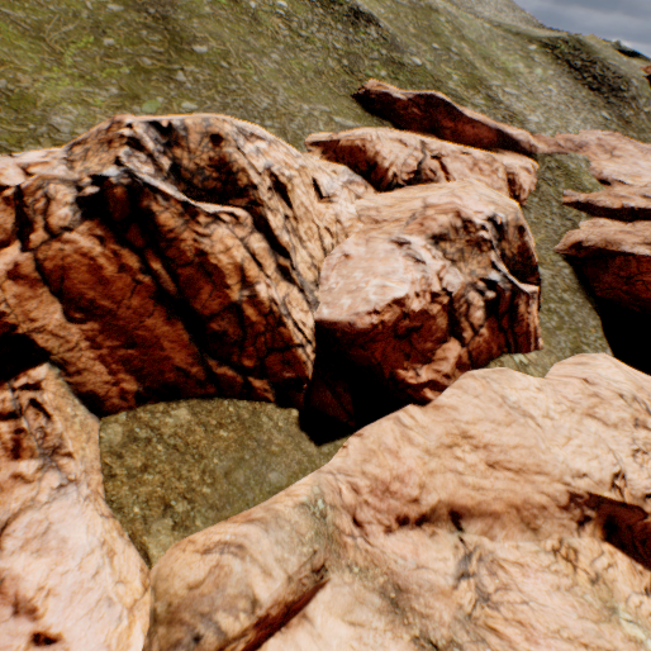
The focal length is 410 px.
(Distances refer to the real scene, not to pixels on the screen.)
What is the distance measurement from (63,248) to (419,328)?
1472 centimetres

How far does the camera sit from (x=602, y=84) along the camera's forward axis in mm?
52930

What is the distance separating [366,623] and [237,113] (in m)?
29.6

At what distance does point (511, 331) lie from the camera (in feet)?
72.5

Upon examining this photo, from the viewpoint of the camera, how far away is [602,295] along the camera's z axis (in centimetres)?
2971

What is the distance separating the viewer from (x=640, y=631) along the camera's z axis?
13.9m

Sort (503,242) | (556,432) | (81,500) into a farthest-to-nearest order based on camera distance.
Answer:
(503,242) > (556,432) > (81,500)

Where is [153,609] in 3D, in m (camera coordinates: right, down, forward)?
(-5.03, 8.34, 12.07)

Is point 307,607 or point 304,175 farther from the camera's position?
point 304,175

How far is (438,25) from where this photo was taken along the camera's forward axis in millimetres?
49811

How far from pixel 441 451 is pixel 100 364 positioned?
1394cm

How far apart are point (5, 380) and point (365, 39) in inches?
1728

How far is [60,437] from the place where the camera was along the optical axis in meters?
13.7

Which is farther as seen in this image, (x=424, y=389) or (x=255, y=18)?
(x=255, y=18)

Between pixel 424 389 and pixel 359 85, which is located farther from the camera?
pixel 359 85

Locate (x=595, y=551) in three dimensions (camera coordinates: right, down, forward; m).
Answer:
(10.82, 9.04, 16.26)

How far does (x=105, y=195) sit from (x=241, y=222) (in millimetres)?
5026

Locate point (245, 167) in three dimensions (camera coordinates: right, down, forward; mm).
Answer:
(-3540, -6952, 17786)

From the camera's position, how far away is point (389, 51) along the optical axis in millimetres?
41338

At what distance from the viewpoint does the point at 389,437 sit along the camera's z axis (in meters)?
17.5

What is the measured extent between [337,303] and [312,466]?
733 cm

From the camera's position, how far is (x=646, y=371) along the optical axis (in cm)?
2665

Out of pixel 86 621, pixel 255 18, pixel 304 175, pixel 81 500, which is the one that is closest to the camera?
pixel 86 621
